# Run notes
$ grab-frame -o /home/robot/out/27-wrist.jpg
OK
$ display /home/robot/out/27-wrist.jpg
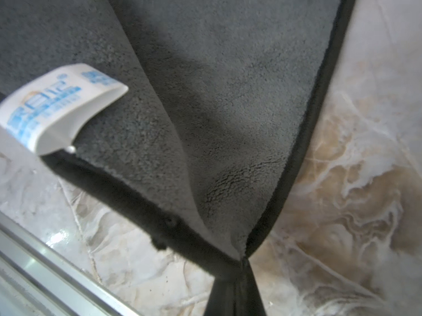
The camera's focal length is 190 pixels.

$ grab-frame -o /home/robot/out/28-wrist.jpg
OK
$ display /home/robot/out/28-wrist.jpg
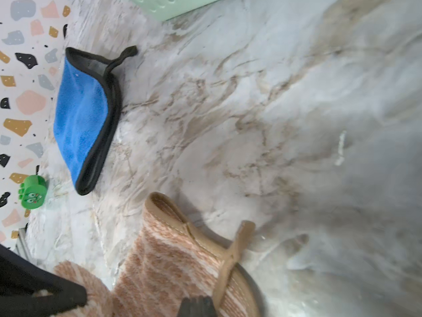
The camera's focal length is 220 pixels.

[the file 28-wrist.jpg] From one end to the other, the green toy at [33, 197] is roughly 7.3 centimeters.
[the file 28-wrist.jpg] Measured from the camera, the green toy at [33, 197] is 46.3 centimeters away.
